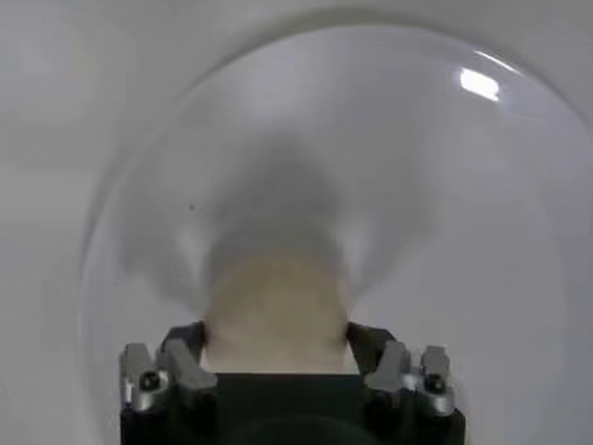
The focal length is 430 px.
Query: Is the point at (x=545, y=354) less than 100 millimetres from the camera?
Result: No.
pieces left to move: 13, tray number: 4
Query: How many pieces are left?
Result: 13 pieces
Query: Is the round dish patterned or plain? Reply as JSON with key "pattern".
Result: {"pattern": "plain"}
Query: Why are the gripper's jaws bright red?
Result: They aren't; they're black and grey.
Query: Is the distance from the camera to the point at (x=316, y=427) greater than the distance to the point at (x=296, y=198)?
Result: No.
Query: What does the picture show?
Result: A dark gripper holds a blurry, pale beige rounded object over a shiny round dish on a light surface.
Query: The point at (x=275, y=310) — depth? Measure in millimeters.
Result: 234 millimetres.
